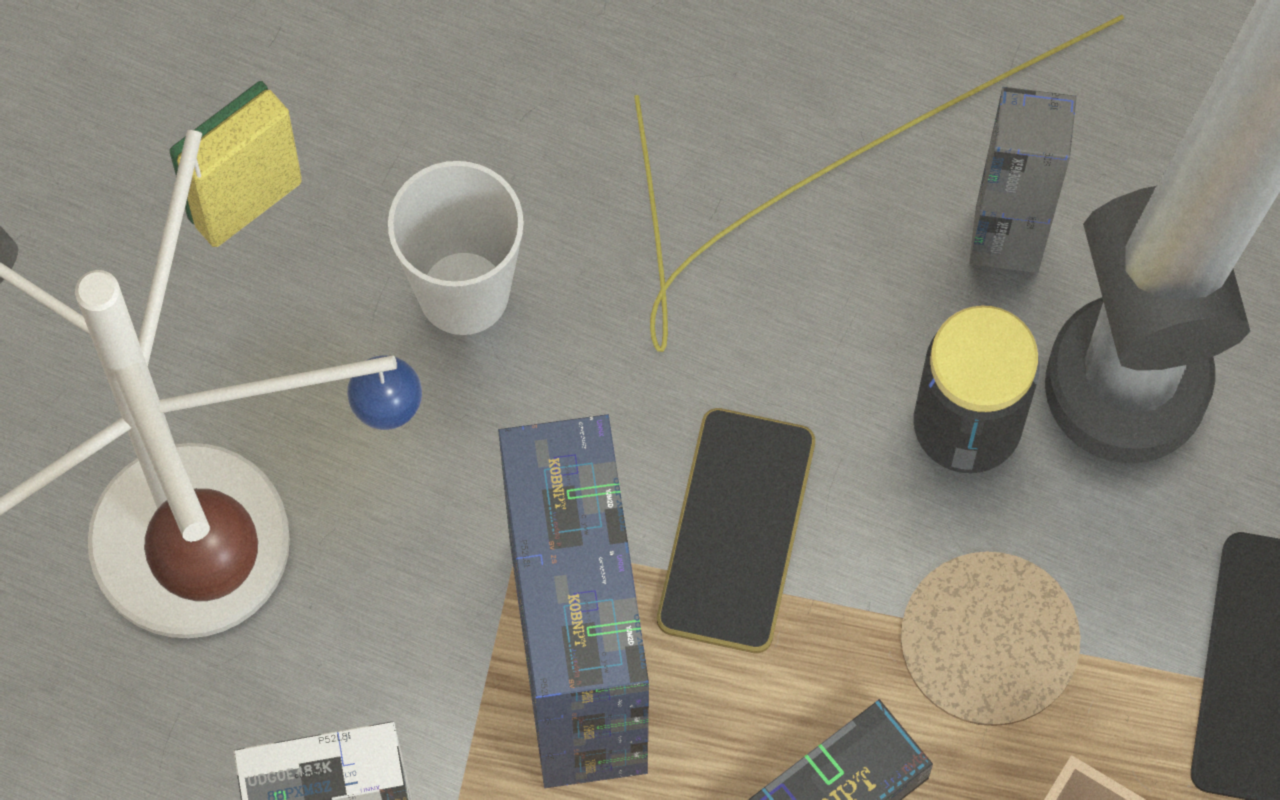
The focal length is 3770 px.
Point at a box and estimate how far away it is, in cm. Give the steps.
Position in the image: (576, 600)
Opposite edges: (519, 609), (635, 592)
Span in pixels = √((635 - 519)² + (609 - 592)²) = 117 px
True span ≈ 6.2 cm
Depth = focal length · true span / span in pixels = 3770 · 6.2 / 117 = 199.8 cm
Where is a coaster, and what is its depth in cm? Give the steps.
Position in the image: (990, 638)
Opposite edges: (901, 639), (1079, 639)
Span in pixels = 1079 - 901 = 178 px
True span ≈ 10.4 cm
Depth = focal length · true span / span in pixels = 3770 · 10.4 / 178 = 220.3 cm
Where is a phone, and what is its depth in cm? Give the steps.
Position in the image: (736, 530)
Opposite edges: (711, 643), (760, 417)
Span in pixels = √((760 - 711)² + (643 - 417)²) = 231 px
True span ≈ 14.1 cm
Depth = focal length · true span / span in pixels = 3770 · 14.1 / 231 = 230.1 cm
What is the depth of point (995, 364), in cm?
212.7
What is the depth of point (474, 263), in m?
2.273
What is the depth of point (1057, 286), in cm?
227.3
